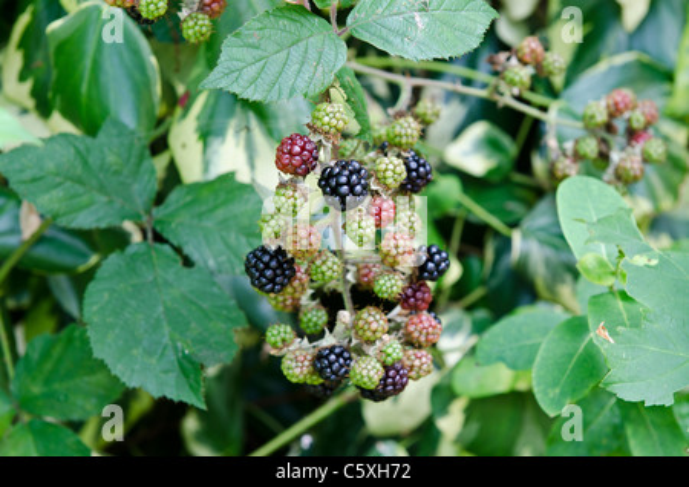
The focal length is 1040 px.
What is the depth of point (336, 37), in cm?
35.5
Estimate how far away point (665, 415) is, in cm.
39.7
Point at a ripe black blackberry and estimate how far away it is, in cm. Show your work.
Position in the image: (345, 184)
Edges: (319, 178), (368, 190)
Size in the image = √((368 − 319)² + (190 − 178)²) = 50 px
Real size ≈ 1.6 cm
Depth = focal length × real size ÷ size in the image = 1040 × 1.6 ÷ 50 = 33.3 cm
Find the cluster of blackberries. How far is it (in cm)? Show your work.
Position in the image: (328, 271)
Edges: (340, 106), (362, 397)
Size in the image = √((362 − 340)² + (397 − 106)²) = 292 px
Real size ≈ 10.0 cm
Depth = focal length × real size ÷ size in the image = 1040 × 10.0 ÷ 292 = 35.6 cm
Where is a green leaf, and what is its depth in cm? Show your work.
Position in the image: (160, 322)
Edges: (101, 265), (212, 365)
Size in the image = √((212 − 101)² + (365 − 265)²) = 149 px
Real size ≈ 5.7 cm
Depth = focal length × real size ÷ size in the image = 1040 × 5.7 ÷ 149 = 39.8 cm
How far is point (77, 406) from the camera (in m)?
0.435
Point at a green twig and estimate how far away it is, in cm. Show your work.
Position in the image: (305, 423)
Edges: (250, 455), (354, 391)
Size in the image = √((354 − 250)² + (455 − 391)²) = 122 px
Real size ≈ 5.6 cm
Depth = focal length × real size ÷ size in the image = 1040 × 5.6 ÷ 122 = 47.7 cm
